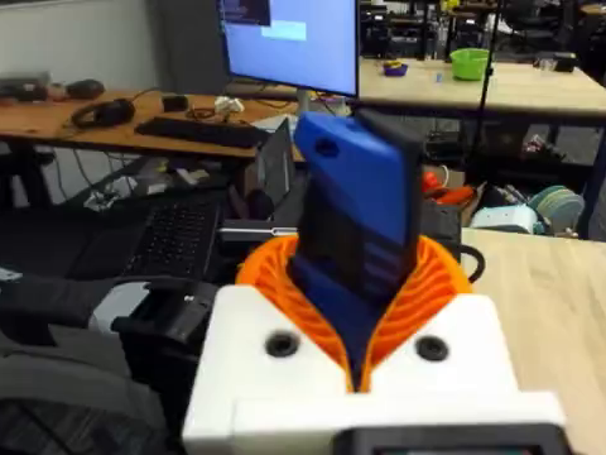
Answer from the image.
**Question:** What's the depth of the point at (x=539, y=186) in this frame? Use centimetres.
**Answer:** Around 234.7 centimetres

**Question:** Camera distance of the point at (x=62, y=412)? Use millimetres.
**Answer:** Around 1658 millimetres

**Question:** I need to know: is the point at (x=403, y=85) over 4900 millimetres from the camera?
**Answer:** No

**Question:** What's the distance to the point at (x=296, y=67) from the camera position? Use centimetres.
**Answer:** Around 169.9 centimetres

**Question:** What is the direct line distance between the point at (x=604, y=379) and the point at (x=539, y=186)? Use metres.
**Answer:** Around 2.029 metres

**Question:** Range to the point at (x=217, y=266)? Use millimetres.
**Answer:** Around 779 millimetres

